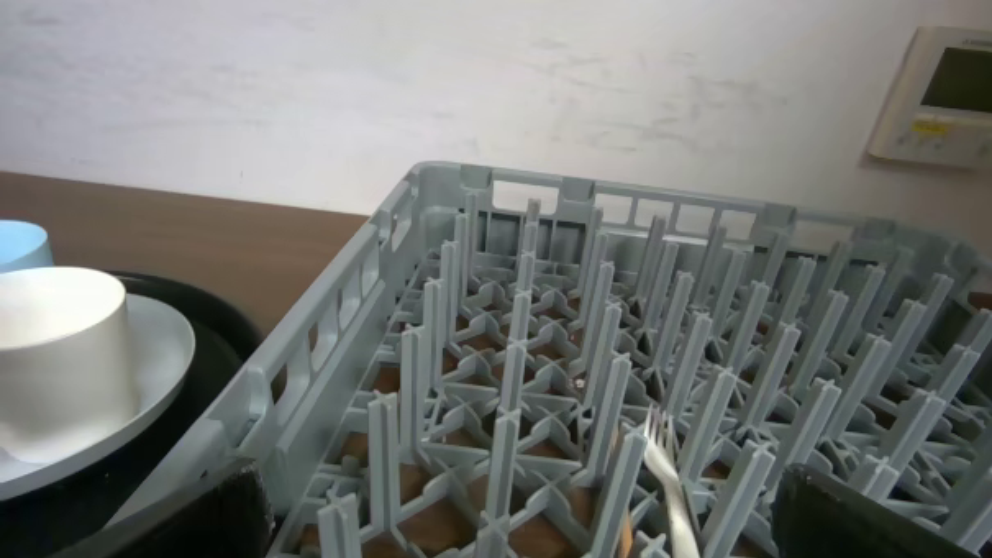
The gap between the jaw tips and the plate @ (x=161, y=330) is about 36.7 cm.
The separation between the fingertips and the fork @ (x=658, y=465) measures 22.2 cm.
